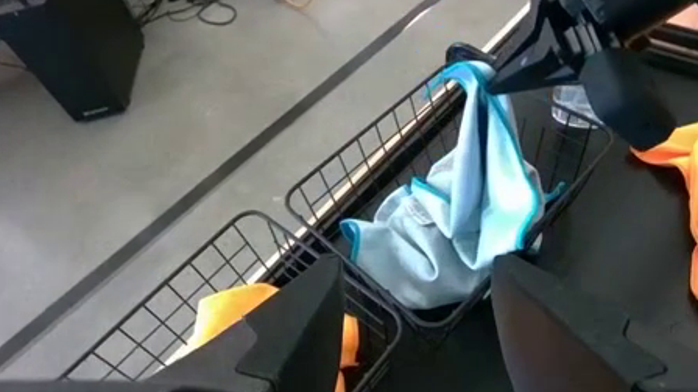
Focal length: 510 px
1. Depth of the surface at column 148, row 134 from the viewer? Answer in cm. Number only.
220
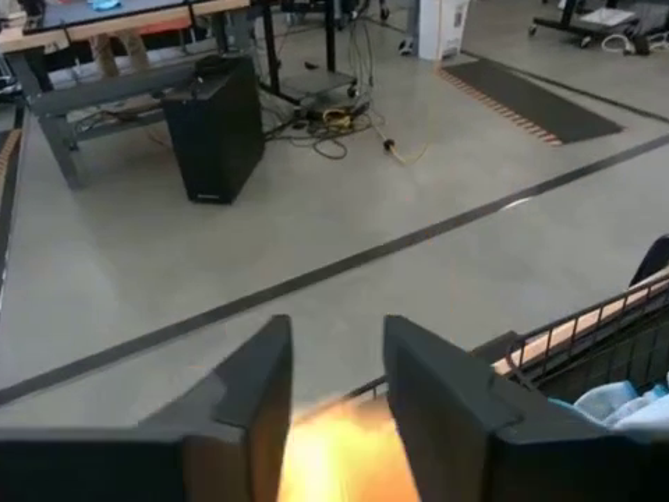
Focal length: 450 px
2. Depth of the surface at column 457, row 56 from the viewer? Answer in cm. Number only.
387
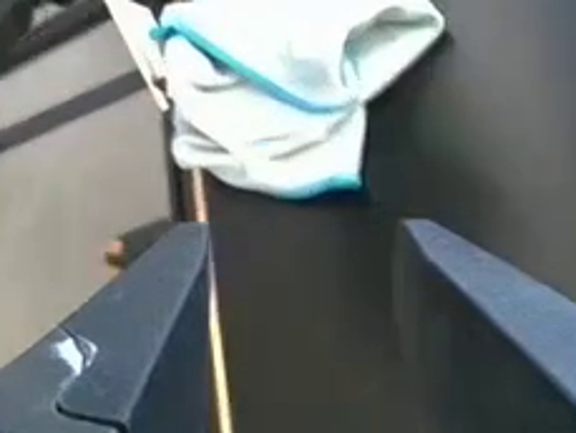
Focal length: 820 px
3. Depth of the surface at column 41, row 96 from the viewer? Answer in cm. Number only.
199
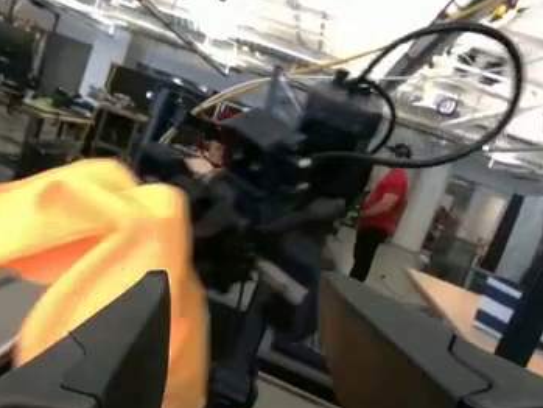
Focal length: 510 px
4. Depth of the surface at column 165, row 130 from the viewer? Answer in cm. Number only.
125
